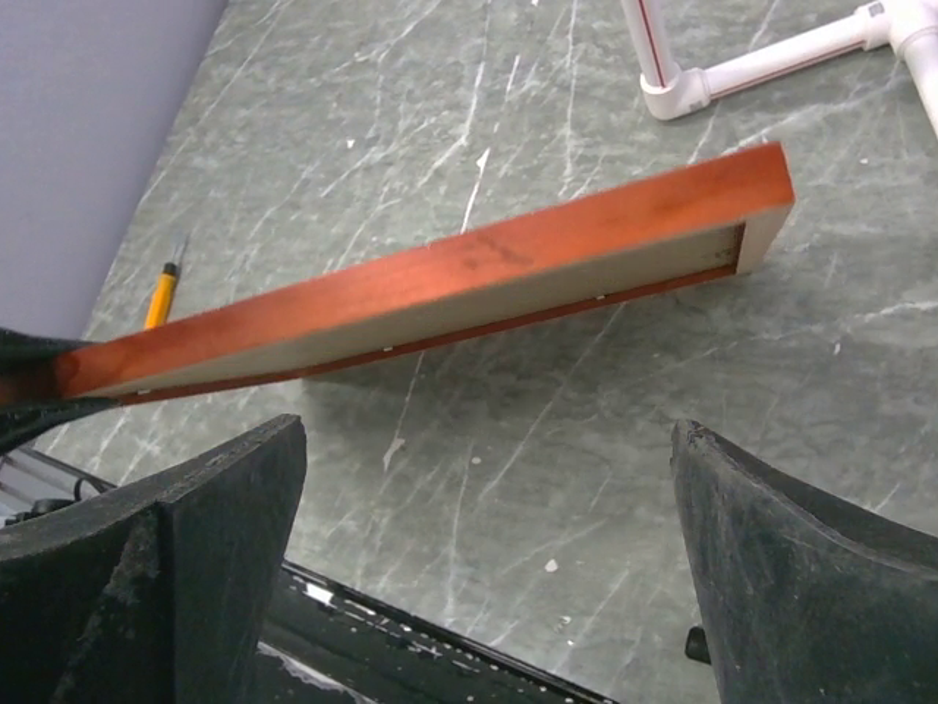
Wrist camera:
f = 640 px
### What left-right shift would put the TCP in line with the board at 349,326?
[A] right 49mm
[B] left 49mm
[B] left 49mm

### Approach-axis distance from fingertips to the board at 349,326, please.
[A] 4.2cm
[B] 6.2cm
[B] 6.2cm

